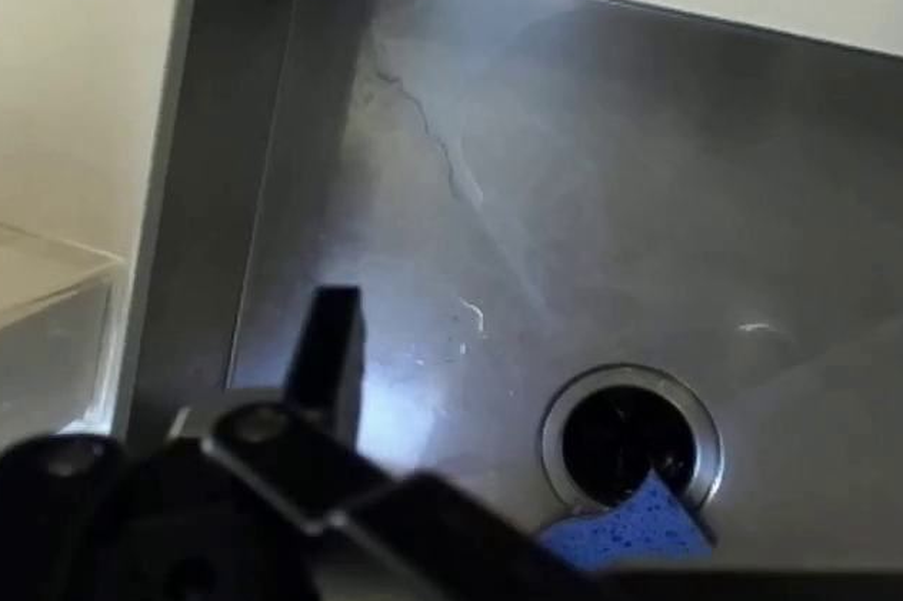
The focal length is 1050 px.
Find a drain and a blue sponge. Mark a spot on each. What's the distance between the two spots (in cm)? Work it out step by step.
Drain: at (630, 426), depth ≈ 69.6 cm
Blue sponge: at (643, 528), depth ≈ 69.0 cm
Gap in the image plane ≈ 6.7 cm
Depth gap = 69.6 - 69.0 = 0.6 cm
Straight-line distance = √(gap in the image plane² + depth gap²) = √(6.7² + 0.6²) = 6.7 cm
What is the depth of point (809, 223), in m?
0.644
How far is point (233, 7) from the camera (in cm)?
59.6
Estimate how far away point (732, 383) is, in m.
0.672
